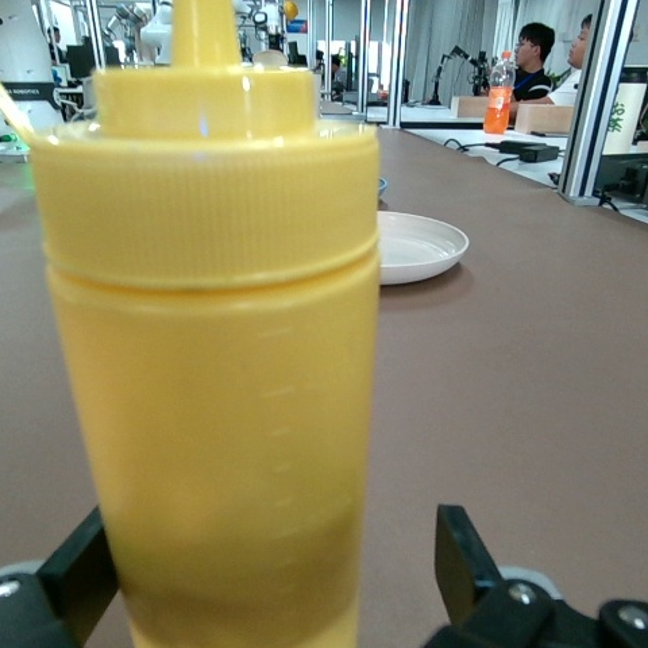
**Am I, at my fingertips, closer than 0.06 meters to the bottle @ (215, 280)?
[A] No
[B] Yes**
A

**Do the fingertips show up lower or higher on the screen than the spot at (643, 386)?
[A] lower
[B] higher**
A

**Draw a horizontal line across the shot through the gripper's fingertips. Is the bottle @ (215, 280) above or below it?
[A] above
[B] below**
A

